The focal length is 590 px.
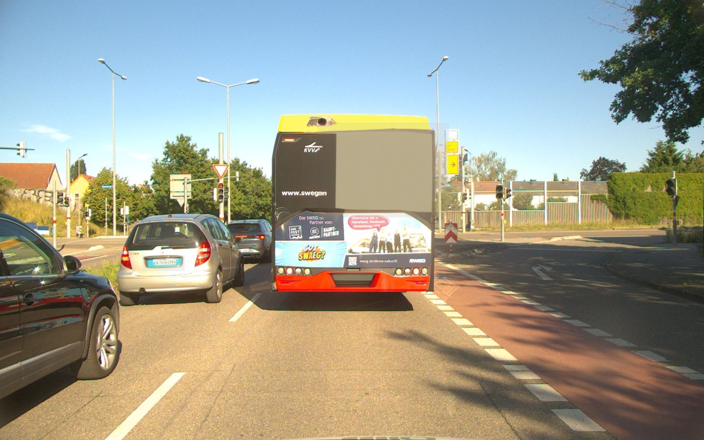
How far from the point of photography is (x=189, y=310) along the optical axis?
1001 cm

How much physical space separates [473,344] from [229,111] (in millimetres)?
27772

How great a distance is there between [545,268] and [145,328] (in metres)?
12.9

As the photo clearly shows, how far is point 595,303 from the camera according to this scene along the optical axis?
1088 cm

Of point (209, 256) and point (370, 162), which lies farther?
point (209, 256)

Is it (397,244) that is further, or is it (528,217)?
(528,217)

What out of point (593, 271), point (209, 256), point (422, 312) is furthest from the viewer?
point (593, 271)

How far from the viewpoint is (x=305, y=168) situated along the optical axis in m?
9.06

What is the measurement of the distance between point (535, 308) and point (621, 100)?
7.18 metres

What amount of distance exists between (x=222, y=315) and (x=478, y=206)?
58661 millimetres

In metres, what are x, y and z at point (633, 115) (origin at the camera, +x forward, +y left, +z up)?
(15.00, -7.00, 2.44)

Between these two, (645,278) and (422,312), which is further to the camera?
(645,278)

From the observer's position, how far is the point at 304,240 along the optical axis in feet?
29.7

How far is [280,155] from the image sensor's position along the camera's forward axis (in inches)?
360

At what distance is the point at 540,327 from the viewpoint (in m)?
8.45

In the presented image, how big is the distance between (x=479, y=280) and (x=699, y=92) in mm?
7488

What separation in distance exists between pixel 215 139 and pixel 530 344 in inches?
970

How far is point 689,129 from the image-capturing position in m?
17.0

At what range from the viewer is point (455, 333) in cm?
798

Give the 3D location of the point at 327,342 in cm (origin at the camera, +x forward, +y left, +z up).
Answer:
(887, 45, -180)

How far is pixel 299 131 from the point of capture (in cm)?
908

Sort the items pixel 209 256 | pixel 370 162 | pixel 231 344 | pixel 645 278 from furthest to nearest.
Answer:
pixel 645 278 → pixel 209 256 → pixel 370 162 → pixel 231 344

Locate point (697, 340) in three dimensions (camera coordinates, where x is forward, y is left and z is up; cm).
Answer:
(764, -439, -153)
